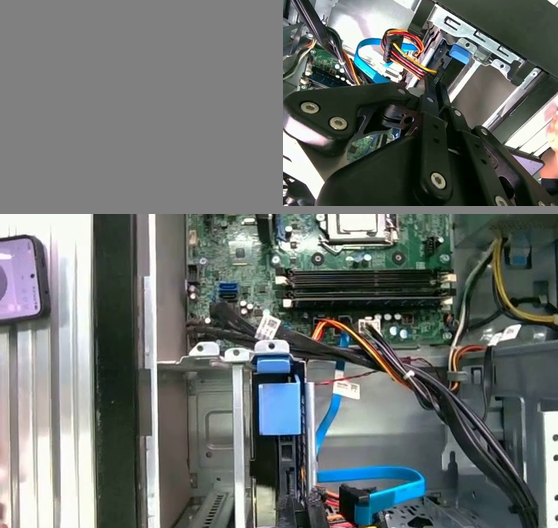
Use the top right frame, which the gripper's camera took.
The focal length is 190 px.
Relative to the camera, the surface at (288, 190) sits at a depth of 32.3 cm.
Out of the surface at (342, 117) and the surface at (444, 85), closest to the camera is the surface at (342, 117).
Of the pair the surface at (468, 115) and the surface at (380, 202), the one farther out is the surface at (468, 115).
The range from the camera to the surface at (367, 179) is 6.3 cm.
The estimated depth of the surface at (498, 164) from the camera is 10.9 cm.
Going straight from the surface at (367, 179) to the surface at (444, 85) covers 11.0 cm.
